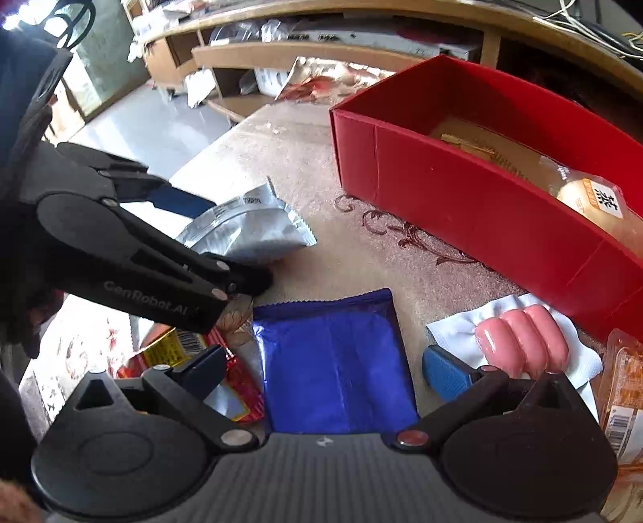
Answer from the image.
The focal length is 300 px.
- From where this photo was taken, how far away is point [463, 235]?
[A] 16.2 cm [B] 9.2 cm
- A
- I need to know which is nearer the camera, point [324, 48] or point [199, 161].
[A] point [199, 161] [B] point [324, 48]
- A
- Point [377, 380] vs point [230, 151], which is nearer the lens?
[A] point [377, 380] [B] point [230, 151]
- A
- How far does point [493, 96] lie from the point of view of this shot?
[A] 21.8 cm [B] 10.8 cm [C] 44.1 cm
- A
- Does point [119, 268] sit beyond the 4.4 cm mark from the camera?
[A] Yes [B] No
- A
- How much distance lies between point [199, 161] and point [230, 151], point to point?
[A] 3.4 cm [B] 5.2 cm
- A
